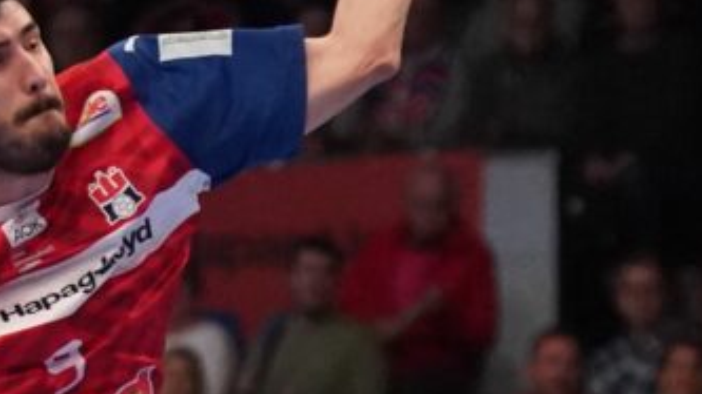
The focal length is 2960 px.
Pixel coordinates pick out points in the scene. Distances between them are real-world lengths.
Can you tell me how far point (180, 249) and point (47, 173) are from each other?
1.20 feet

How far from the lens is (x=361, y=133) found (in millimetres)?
12782

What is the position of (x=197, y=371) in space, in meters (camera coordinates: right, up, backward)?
(-0.60, -0.68, -11.49)

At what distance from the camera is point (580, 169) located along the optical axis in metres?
11.8

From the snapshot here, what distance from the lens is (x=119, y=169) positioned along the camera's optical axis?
561cm

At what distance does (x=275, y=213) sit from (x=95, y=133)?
6921 millimetres

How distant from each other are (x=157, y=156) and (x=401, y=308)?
21.1 feet

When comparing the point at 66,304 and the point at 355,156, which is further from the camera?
the point at 355,156

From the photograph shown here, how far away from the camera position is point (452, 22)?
13.2m

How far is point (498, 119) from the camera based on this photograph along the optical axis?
1229 centimetres

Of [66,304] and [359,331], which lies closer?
[66,304]

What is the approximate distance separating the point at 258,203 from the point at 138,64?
6.90m

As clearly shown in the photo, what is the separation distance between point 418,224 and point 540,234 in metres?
0.51

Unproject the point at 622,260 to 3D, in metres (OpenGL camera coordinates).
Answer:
(1.08, -0.25, -11.80)

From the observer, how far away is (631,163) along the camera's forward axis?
11.7 metres

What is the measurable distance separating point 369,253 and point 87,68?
259 inches

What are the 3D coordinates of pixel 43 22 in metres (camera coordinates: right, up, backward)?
(-1.51, 0.86, -14.44)

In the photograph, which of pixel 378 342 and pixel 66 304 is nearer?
pixel 66 304

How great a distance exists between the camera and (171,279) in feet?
18.8

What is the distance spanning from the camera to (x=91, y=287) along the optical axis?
5.57m

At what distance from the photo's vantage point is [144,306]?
5.66 m
